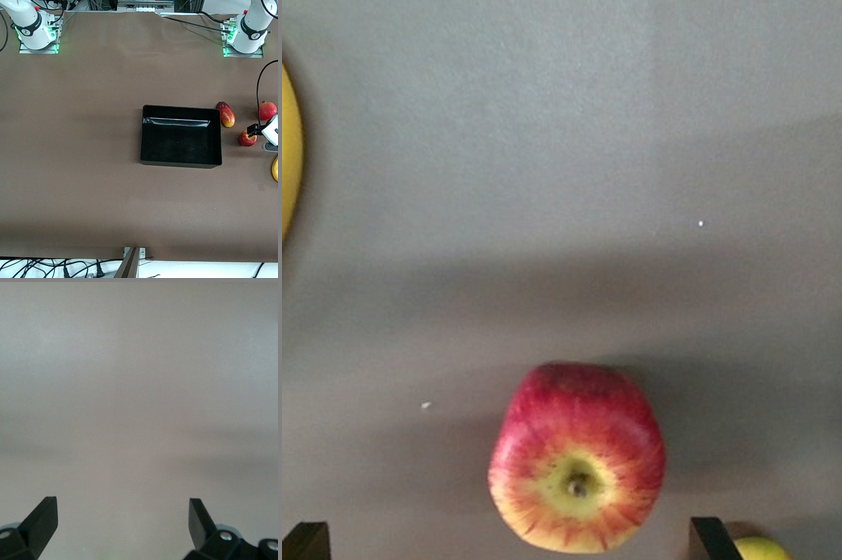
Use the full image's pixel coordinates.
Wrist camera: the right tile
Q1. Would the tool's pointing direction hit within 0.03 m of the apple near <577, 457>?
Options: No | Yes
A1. Yes

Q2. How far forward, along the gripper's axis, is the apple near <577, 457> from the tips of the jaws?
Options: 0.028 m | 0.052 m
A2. 0.052 m

